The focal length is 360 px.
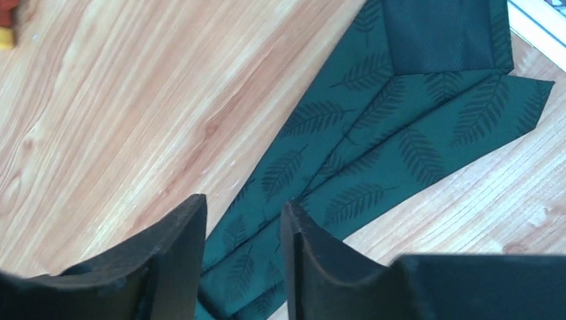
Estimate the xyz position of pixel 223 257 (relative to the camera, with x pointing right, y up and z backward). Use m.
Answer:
(-0.040, -0.065, -0.235)

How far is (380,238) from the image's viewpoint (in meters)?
0.215

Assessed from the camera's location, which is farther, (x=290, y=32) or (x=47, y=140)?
(x=47, y=140)

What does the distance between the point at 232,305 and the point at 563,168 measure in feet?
0.655

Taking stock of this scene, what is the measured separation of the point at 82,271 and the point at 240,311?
179mm

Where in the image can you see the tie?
(405, 121)

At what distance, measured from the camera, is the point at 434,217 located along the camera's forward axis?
0.207 m

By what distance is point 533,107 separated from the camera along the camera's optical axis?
0.179 metres

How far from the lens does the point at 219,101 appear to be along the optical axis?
22.4cm

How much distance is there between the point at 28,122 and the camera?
26.3cm

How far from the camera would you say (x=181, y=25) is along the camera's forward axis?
221 millimetres

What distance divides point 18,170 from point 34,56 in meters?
0.094

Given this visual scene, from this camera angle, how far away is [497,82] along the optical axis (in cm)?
17.9

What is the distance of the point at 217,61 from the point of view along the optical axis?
0.220 meters

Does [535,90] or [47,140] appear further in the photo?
[47,140]

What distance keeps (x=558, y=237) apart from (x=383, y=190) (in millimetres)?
90

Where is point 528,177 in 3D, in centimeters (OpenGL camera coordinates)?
(12.6, -0.9, -19.3)

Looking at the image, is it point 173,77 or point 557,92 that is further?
point 173,77
